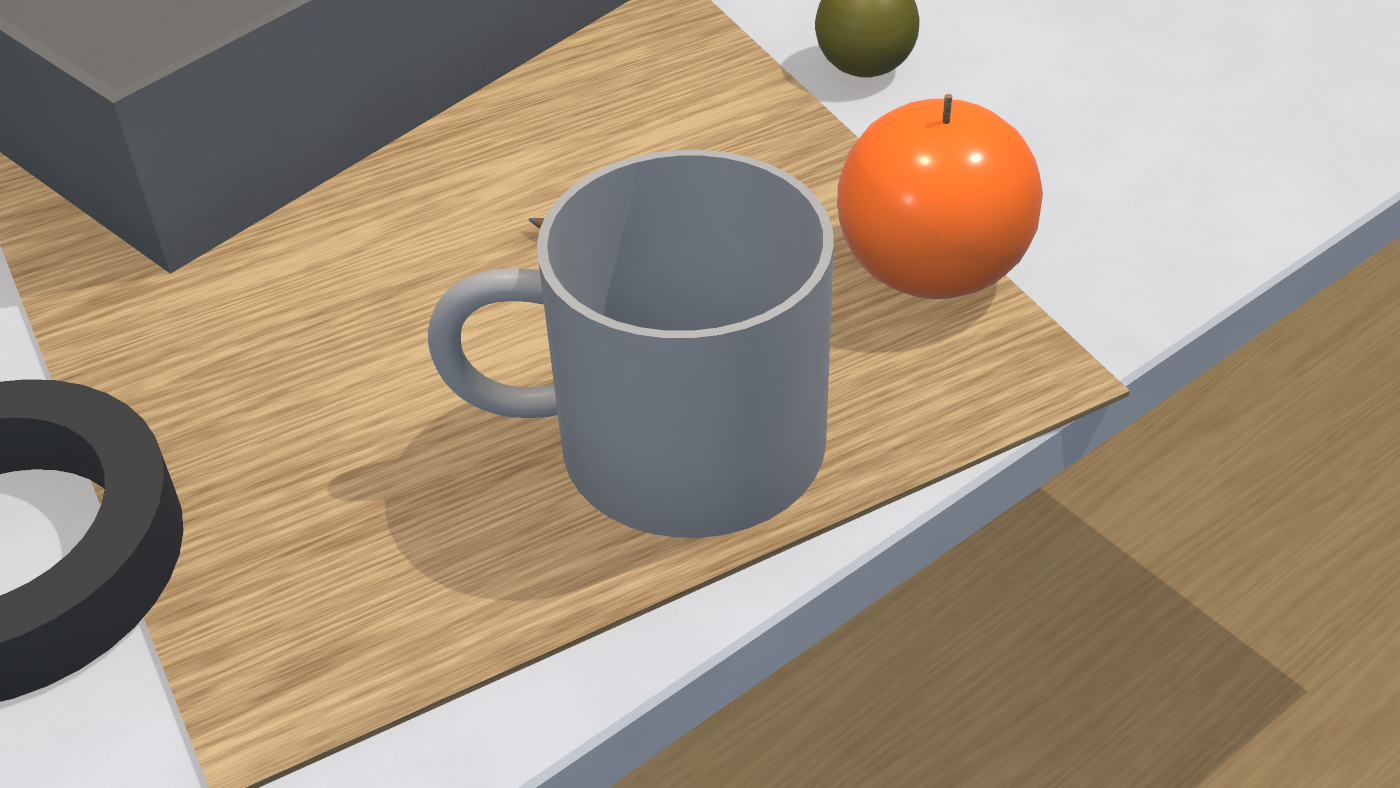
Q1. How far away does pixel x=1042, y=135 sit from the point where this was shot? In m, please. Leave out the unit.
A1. 0.652

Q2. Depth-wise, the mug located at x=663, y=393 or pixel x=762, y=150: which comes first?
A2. mug located at x=663, y=393

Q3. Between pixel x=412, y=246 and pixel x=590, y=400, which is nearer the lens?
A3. pixel x=590, y=400

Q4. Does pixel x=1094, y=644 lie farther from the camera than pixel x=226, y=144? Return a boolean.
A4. true

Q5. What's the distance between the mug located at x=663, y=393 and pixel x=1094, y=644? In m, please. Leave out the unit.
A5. 1.036

